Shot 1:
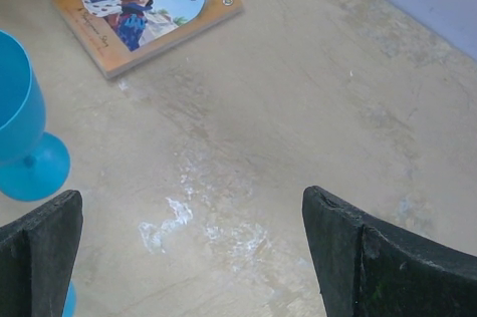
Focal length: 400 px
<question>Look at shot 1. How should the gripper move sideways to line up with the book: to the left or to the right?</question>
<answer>left</answer>
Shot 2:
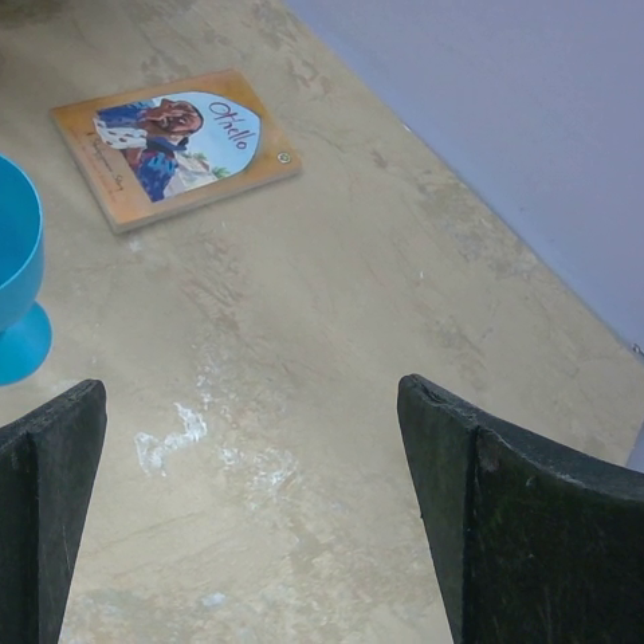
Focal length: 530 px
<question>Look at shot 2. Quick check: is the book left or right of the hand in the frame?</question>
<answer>left</answer>
